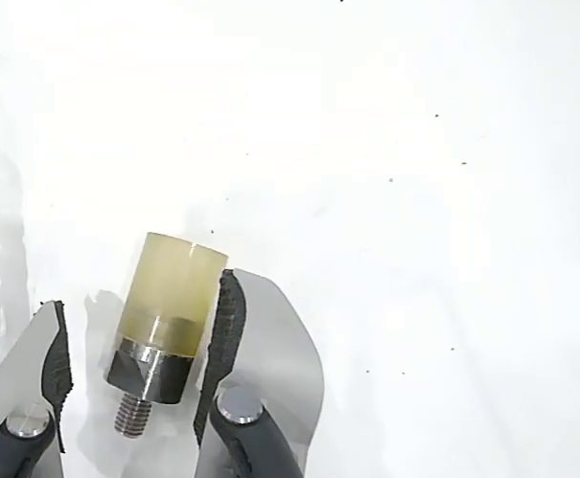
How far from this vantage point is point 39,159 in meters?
0.159

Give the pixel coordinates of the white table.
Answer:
[417, 94]

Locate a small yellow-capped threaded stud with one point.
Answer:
(168, 309)

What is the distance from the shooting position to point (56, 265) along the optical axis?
6.12 inches

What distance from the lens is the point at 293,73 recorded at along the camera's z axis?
0.602 feet

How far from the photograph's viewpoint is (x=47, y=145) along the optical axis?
0.160 metres

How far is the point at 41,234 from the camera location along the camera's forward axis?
15.6 cm
